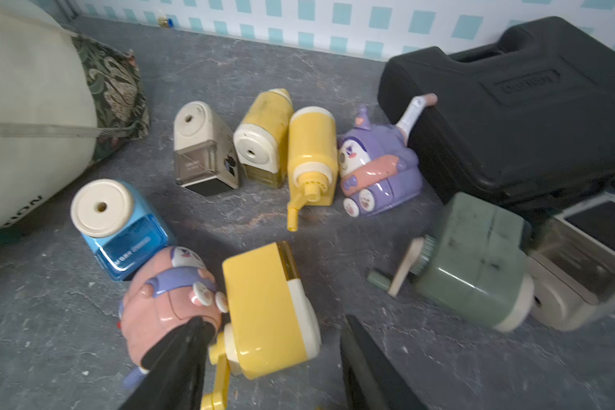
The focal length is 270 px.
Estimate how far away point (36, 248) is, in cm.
29.2
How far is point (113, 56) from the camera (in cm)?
33.9
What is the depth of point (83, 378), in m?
0.232
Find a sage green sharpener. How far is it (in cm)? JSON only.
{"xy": [464, 264], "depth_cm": 18.7}
